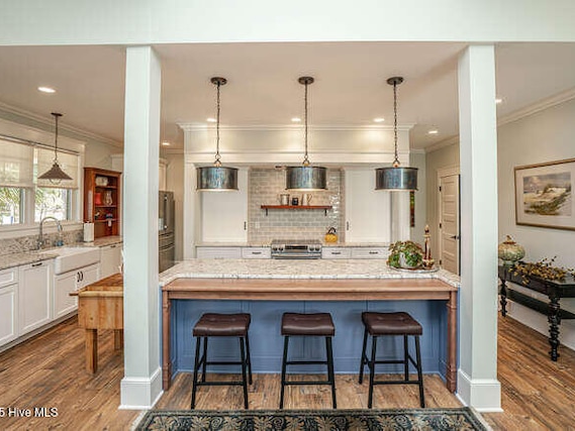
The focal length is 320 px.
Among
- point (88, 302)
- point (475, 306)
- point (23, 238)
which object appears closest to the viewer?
point (475, 306)

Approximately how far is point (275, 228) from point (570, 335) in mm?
4020

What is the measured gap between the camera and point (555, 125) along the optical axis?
3.54 m

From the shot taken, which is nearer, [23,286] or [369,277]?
[369,277]

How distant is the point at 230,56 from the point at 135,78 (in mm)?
726

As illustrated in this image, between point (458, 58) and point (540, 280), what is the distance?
7.61 ft

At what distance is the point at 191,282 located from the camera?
105 inches

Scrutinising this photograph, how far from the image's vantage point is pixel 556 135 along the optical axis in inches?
139

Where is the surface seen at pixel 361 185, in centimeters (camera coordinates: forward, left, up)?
(522, -119, 49)

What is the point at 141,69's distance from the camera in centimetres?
237

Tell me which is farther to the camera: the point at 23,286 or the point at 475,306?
the point at 23,286

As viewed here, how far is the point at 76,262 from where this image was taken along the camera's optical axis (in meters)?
4.12

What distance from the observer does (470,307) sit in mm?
2332

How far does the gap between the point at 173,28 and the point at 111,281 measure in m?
2.20

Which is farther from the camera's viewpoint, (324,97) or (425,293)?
(324,97)

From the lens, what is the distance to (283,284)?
8.52 ft

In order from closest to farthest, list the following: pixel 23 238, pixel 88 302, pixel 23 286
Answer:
pixel 88 302
pixel 23 286
pixel 23 238

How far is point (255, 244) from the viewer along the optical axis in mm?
4977

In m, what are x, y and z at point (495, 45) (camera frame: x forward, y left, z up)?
(2.37, -1.53, 1.25)

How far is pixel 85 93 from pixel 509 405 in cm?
469

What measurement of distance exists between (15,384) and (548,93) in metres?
5.64

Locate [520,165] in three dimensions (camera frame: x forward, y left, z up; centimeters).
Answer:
(402, -290, 63)

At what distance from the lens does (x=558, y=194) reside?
11.4 feet
